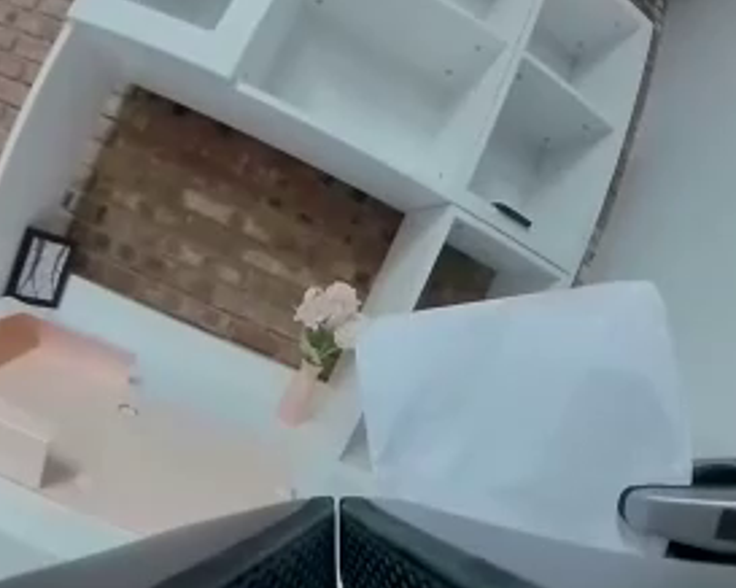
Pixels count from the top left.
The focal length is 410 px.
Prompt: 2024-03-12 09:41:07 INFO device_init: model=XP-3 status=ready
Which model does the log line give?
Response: The log line gives the model as XP-3.

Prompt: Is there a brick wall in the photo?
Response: Yes, a brick wall can be seen behind the white shelving.

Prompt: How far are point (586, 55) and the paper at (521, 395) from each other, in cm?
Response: Estimated: 109.7 cm.

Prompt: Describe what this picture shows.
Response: A tilted view shows a white shelving unit against a brick wall, with a vase of flowers, a black-framed picture, a large white sheet and dark gripper parts at the bottom edge.

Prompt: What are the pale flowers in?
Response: The pale flowers are in a pink vase.

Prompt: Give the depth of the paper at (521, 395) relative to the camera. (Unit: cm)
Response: About 23.0 cm from the camera.

